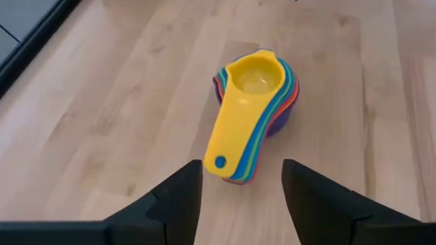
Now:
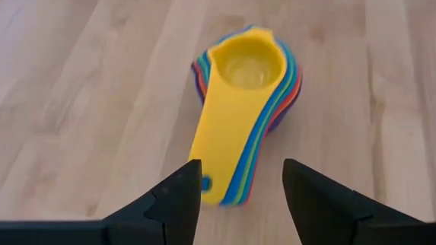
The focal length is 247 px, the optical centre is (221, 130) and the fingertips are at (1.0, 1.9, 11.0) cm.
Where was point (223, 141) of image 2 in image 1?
[234, 132]
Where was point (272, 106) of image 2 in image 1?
[273, 106]
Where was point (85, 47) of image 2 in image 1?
[131, 68]
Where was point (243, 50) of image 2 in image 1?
[253, 66]
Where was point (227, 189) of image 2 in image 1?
[236, 167]
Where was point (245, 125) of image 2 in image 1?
[250, 121]
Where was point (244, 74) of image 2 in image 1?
[253, 84]
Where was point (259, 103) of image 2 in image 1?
[262, 104]
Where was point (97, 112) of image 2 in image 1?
[138, 117]
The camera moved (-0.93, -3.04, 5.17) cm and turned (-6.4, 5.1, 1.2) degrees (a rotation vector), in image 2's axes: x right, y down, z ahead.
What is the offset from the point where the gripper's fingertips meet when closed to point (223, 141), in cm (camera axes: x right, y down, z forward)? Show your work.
Match in image 1: (234, 132)
Lens distortion: small
With the camera's turn undone = (234, 132) rotated by (6.4, -5.1, -1.2) degrees = (212, 104)
Shift in y = 104 − 141 = -37 px
Pixels from centre = 104 − 130 = -26 px
Depth = (focal length × move down − pixels from centre × move ahead) / shift = (247 × (-3.04) − (-26) × 5.17) / (-37) = (-750.88 − (-134.42)) / (-37) = -616.46 / (-37) = 16.7 cm
Right of the camera = (x − centre x) × depth / focal length = (223 − 221) × 16.7 / 247 = 0.1 cm
Down from the camera = (y − centre y) × depth / focal length = (141 − 130) × 16.7 / 247 = 0.7 cm
Offset = (right, down, depth) − fingertips = (0.1, 0.7, 16.7) − (1.0, 1.9, 11.0) = (-0.9, -1.2, 5.7) cm
Would closing now pinch that exact spot? no
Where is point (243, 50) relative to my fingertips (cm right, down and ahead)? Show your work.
Match in image 1: (253, 66)
Lens distortion: small, but there's too little parallax to triangulate reliably
Depth by eye ≈ 19.3 cm
Right of the camera = (x − centre x) × depth / focal length = (243 − 221) × 19.3 / 247 = 1.7 cm
Down from the camera = (y − centre y) × depth / focal length = (50 − 130) × 19.3 / 247 = -6.3 cm
Offset = (right, down, depth) − fingertips = (1.7, -6.3, 19.3) − (1.0, 1.9, 11.0) = (0.7, -8.2, 8.3) cm
Would closing now pinch that exact spot? no
